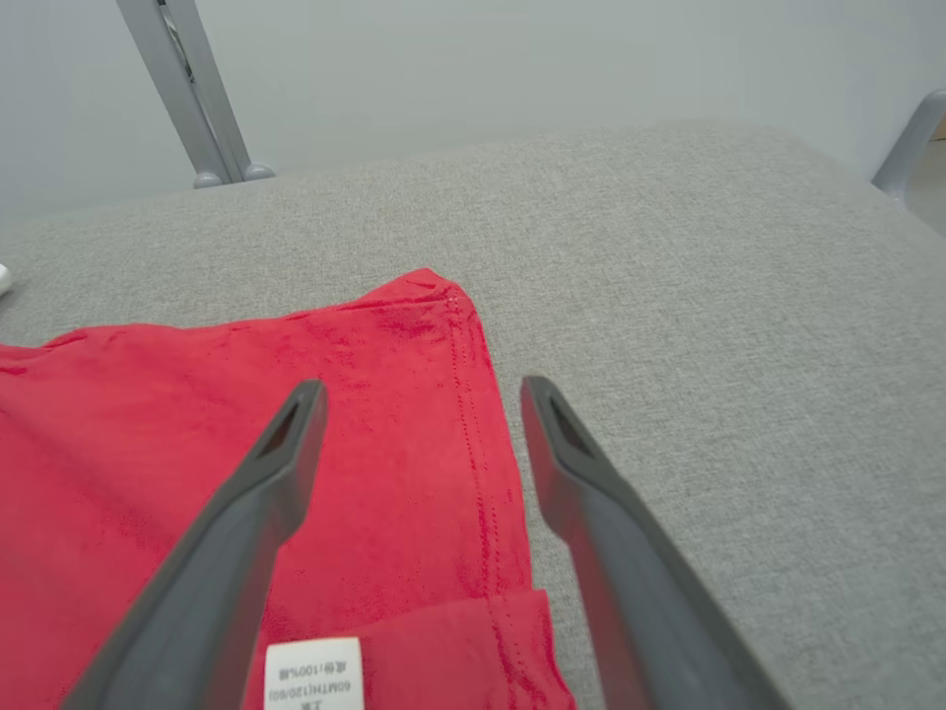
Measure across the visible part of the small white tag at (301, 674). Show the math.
Actual size ~ 2.6 cm
Edges: (265, 674), (362, 674)
Size in pixels = 362 - 265 = 97 px
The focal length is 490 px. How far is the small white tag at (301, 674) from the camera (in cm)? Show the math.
Depth = focal length * actual size / size in pixels = 490 * 2.6 / 97 = 13.1 cm
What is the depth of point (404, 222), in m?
0.30
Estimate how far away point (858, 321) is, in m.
0.22
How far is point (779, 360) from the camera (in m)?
0.21
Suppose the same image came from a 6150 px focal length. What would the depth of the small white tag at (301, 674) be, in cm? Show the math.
Depth = focal length * actual size / size in pixels = 6150 * 2.6 / 97 = 164.8 cm
